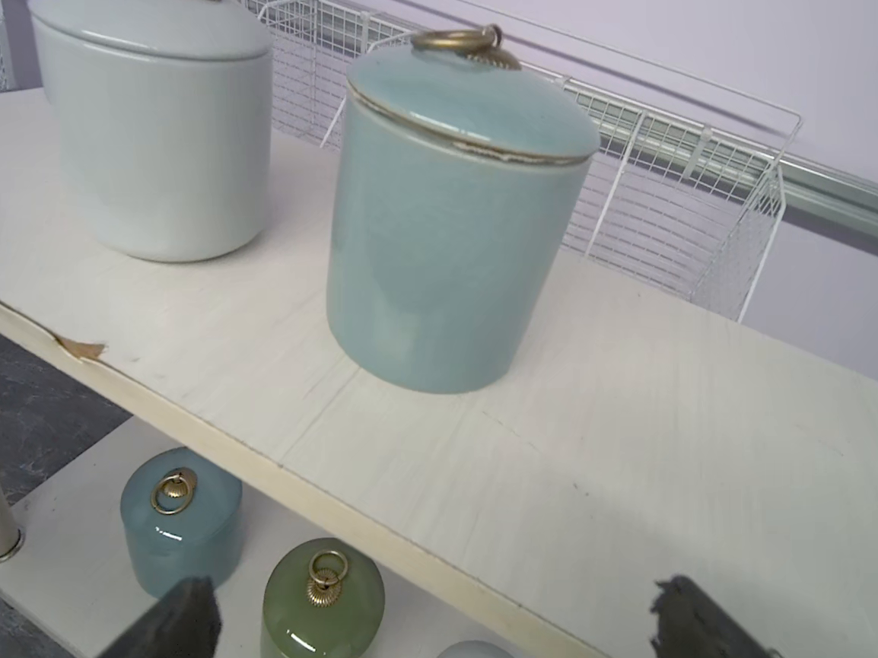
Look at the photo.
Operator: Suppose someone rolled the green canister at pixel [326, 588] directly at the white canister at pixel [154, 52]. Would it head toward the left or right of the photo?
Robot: Left
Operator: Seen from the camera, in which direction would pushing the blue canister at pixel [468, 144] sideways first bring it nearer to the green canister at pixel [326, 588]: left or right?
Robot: Left
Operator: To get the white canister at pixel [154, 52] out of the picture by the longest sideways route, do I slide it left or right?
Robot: Right
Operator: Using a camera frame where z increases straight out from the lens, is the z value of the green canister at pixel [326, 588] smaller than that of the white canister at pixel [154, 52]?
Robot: No
